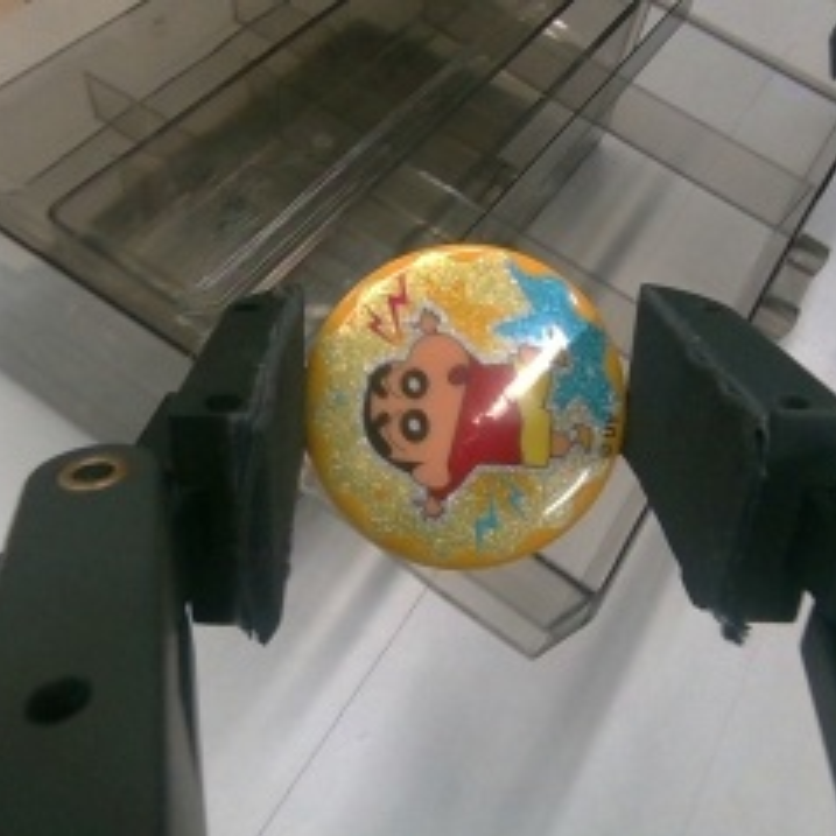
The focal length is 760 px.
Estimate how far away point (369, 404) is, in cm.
10.5
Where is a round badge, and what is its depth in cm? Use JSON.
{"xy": [463, 372], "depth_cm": 10.3}
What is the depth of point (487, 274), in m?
0.11
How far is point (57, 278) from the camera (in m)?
0.15
